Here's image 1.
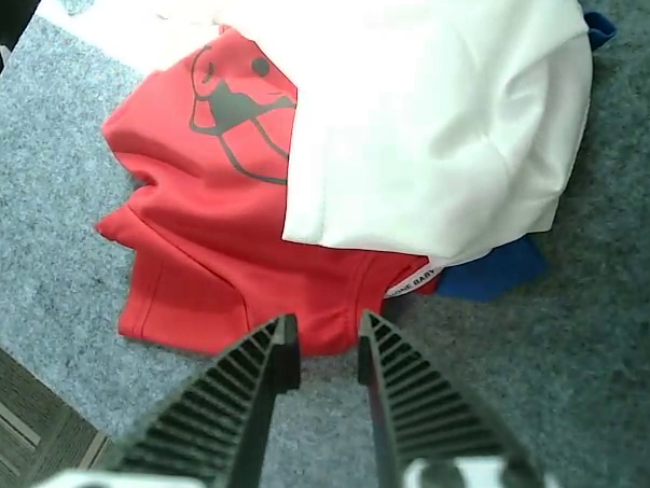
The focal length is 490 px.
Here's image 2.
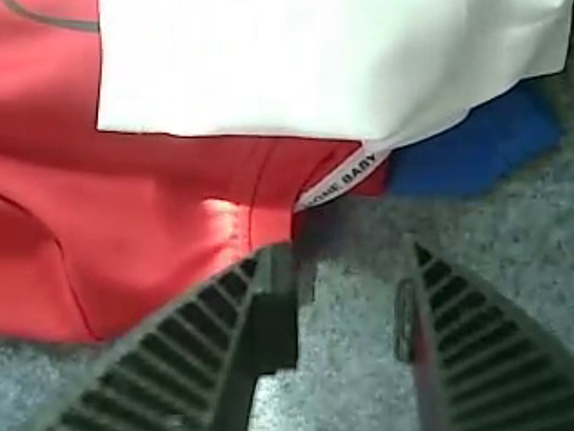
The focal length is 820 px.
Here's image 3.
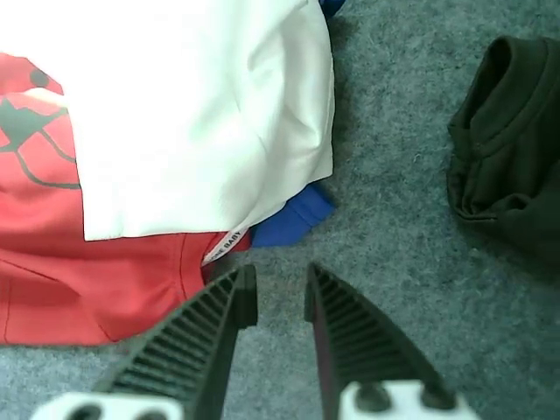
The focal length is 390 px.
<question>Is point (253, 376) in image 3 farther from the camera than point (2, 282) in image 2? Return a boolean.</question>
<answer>False</answer>
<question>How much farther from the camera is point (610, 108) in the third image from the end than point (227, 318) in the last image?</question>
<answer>14.5 cm</answer>
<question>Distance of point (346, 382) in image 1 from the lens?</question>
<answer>27.0 cm</answer>
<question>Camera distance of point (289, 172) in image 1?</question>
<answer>22.2 cm</answer>
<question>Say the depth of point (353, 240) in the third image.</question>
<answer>23.8 cm</answer>
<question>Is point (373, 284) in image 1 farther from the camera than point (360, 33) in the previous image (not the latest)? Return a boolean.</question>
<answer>True</answer>
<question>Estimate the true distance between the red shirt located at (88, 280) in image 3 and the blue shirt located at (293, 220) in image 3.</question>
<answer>12.1 cm</answer>
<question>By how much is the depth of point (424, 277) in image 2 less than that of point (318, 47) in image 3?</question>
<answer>7.2 cm</answer>
